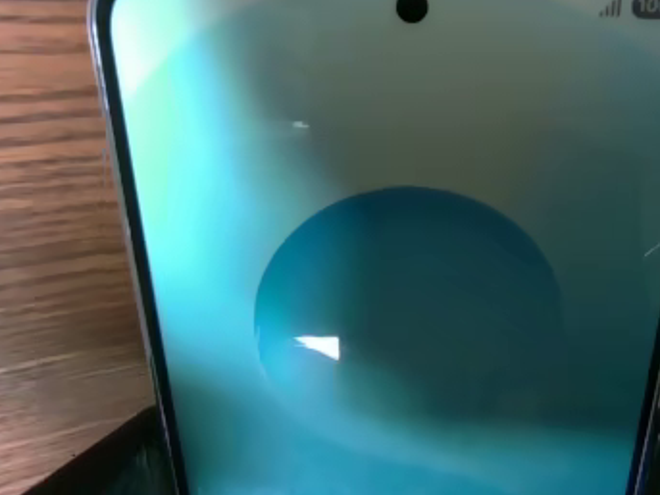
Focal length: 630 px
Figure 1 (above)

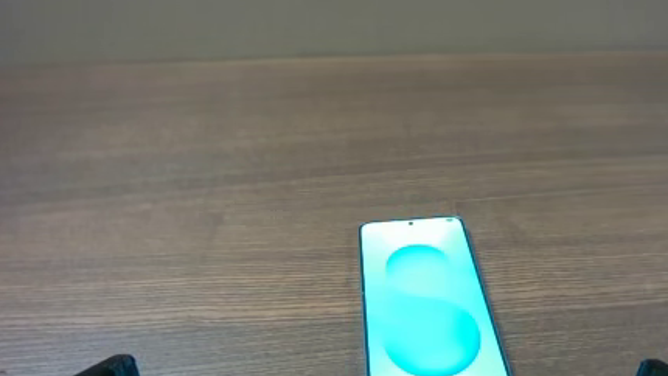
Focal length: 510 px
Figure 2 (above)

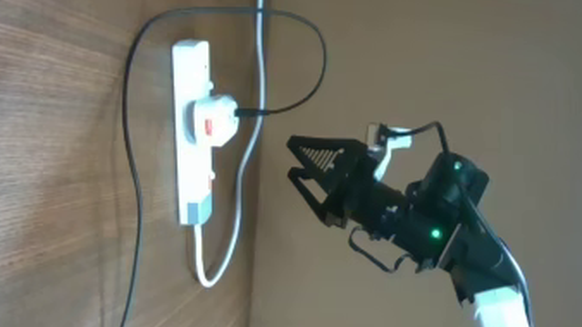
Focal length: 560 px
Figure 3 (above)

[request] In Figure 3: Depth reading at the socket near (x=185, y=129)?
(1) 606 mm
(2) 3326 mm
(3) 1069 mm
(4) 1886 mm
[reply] 1
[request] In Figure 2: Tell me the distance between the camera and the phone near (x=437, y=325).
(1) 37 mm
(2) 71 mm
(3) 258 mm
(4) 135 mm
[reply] 3
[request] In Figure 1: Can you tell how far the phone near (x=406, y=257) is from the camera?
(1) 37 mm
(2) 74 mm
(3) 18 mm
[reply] 2
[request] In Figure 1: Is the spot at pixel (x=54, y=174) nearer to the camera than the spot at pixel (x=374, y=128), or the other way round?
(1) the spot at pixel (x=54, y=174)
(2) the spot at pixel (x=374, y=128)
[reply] 2
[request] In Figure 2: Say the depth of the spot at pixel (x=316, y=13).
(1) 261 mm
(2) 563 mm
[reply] 2
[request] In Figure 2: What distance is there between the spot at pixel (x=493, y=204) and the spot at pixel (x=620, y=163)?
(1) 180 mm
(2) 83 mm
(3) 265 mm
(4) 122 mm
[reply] 4
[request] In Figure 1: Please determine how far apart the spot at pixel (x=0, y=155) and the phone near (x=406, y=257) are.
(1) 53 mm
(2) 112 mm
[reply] 1
